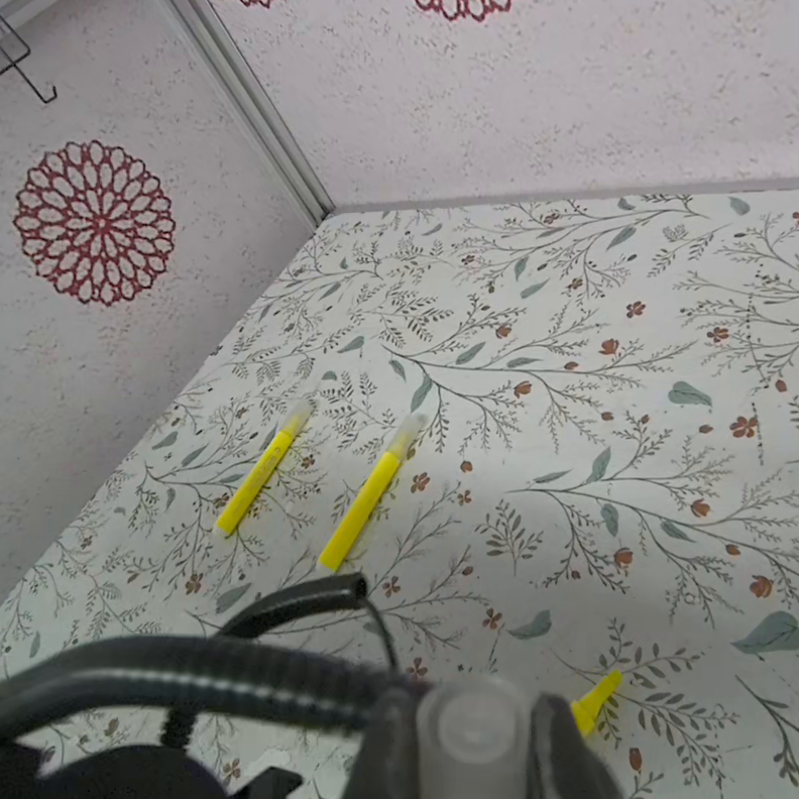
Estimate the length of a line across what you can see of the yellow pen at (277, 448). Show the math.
Actual size ~ 13.3 cm
Opposite edges: (221, 531), (310, 401)
Size in the image = sqrt((310 - 221)**2 + (531 - 401)**2) = 158 px
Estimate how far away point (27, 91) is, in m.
0.698
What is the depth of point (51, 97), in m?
0.717
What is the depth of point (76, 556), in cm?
64.9
